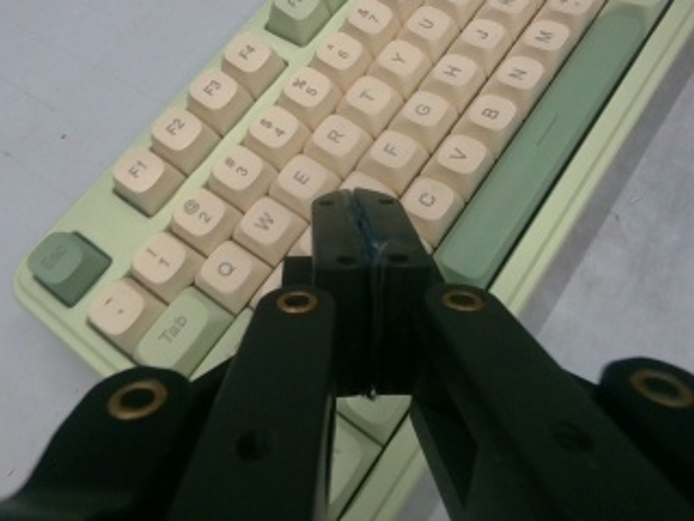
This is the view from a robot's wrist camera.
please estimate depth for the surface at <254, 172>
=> ~15.0 centimetres
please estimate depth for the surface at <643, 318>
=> ~15.2 centimetres
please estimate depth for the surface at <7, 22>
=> ~25.1 centimetres
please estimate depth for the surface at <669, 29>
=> ~16.9 centimetres
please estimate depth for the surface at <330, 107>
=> ~16.2 centimetres
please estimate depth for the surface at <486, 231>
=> ~14.0 centimetres
